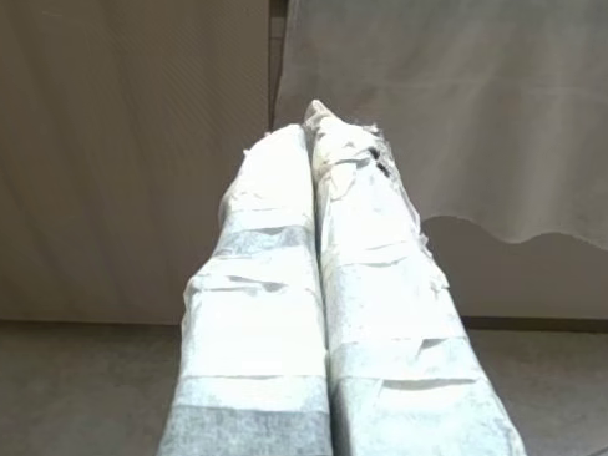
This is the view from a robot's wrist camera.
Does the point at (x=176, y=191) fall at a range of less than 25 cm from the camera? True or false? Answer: False
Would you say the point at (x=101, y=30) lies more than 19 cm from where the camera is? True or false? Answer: True
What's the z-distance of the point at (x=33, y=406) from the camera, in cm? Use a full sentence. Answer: In this image, the depth of the point at (x=33, y=406) is roughly 72.1 cm.
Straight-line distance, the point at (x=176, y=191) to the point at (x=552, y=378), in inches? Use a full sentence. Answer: The straight-line distance between the point at (x=176, y=191) and the point at (x=552, y=378) is 16.7 in.
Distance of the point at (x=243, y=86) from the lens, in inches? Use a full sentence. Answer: The point at (x=243, y=86) has a depth from the camera of 16.3 in.
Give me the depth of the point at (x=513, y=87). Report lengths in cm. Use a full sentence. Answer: Along the camera's viewing axis, the point at (x=513, y=87) is 43.9 cm out.
